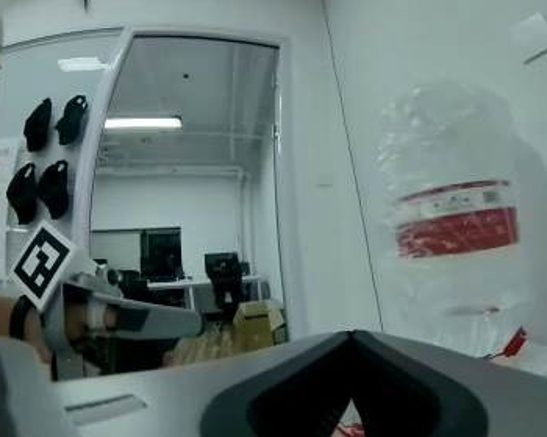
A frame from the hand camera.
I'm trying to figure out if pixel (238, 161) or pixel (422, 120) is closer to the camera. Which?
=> pixel (422, 120)
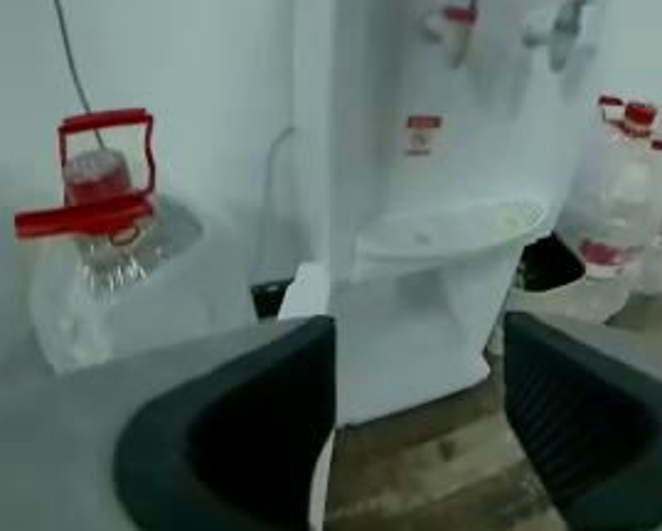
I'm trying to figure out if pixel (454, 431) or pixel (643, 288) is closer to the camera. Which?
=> pixel (454, 431)
